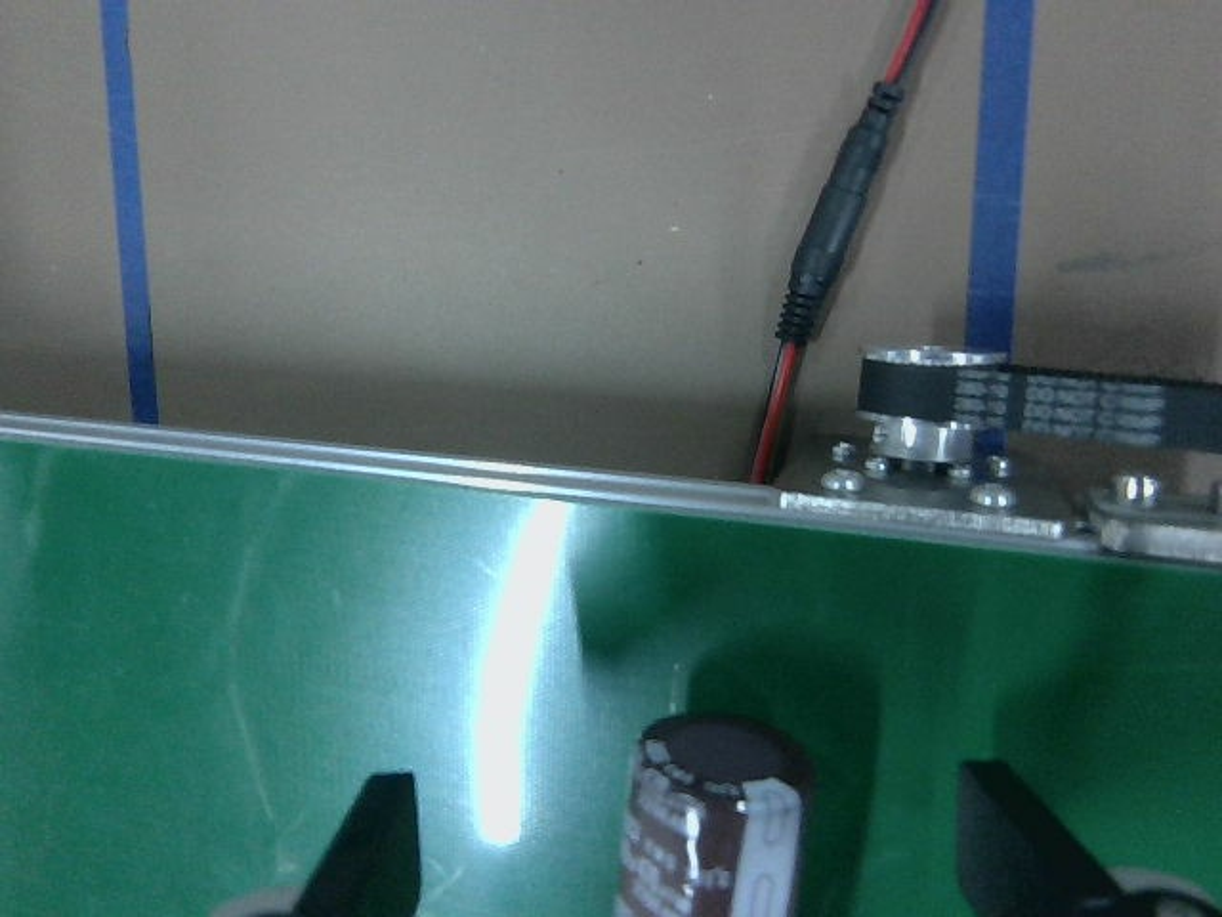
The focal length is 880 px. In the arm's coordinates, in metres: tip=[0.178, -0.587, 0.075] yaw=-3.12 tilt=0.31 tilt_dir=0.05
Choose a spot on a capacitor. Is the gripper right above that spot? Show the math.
Capacitor: pixel (711, 849)
Where the gripper would land: (682, 784)
Gap right in the picture ≈ 0.009 m
Gap up in the picture ≈ -0.002 m
Picture right, in the arm's axes = (cos(yaw), sin(yaw)) = (cos(-3.12), sin(-3.12)) = (-1.000, -0.022)
Picture up, in the arm's axes = (-sin(yaw), cos(yaw)) = (0.022, -1.000)
Move = gap right * picture right + gap up * picture up = 0.009 * (-1.000, -0.022) + (-0.002) * (0.022, -1.000) = (-0.009, 0.002) m
Goal = tip + move = (0.178, -0.587) + (-0.009, 0.002) = (0.169, -0.585) m
Length of the move = sqrt((-0.009)^2 + 0.002^2) = 0.009 m
Lined up (within 0.02 m)? 0.009 < 0.02, so yes
